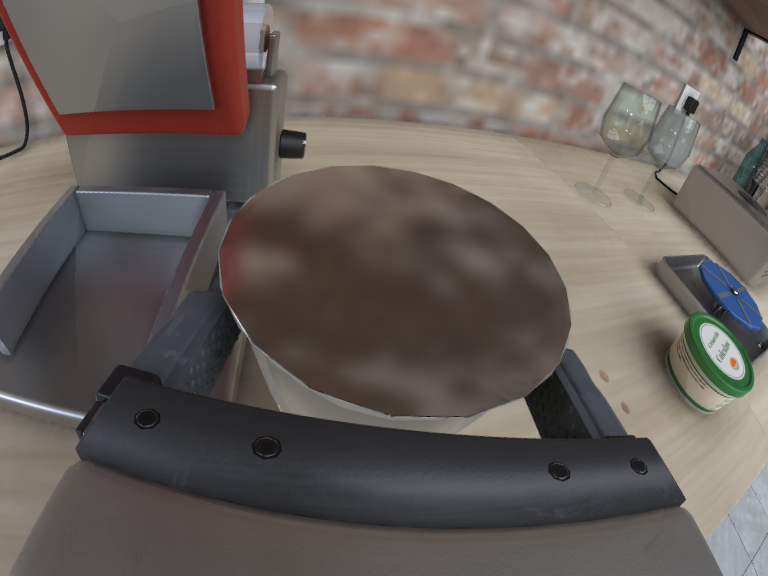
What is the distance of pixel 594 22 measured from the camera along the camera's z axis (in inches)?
20.44

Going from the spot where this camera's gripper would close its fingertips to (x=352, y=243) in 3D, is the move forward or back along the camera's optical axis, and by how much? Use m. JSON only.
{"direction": "back", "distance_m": 0.033}

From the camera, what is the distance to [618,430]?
9.0cm

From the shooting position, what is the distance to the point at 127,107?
20.4 centimetres

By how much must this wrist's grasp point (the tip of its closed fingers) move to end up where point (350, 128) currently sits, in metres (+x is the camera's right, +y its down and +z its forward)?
(-0.049, -0.235, 0.376)

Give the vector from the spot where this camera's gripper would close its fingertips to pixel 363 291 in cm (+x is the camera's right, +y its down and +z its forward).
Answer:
(-0.6, -0.6, -4.7)

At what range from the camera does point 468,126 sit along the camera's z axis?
2.069ft

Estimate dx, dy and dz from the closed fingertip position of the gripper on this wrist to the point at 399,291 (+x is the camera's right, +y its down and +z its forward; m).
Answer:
(0.003, -0.006, -0.044)

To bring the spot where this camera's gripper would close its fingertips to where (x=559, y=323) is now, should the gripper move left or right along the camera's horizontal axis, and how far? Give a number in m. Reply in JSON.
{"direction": "right", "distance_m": 0.053}

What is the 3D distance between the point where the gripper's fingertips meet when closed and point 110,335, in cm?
18.1

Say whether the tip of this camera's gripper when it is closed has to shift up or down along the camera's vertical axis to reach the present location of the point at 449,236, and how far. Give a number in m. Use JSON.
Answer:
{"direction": "up", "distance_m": 0.025}

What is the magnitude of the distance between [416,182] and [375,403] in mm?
102

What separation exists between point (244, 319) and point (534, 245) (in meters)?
0.106

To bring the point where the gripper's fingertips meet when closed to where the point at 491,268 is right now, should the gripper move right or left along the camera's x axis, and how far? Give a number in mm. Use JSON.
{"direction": "right", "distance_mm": 34}

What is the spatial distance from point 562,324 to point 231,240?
103 mm

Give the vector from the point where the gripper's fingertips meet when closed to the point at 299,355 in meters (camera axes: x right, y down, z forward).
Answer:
(-0.020, 0.008, -0.066)

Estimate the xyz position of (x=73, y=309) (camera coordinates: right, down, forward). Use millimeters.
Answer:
(-210, 15, 208)

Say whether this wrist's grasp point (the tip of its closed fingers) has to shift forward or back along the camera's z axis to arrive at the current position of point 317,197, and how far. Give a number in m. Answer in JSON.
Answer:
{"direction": "back", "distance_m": 0.018}

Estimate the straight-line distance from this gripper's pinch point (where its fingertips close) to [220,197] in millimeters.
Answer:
171

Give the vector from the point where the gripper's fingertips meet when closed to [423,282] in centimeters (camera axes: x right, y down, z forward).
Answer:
(1.1, -0.9, -4.0)
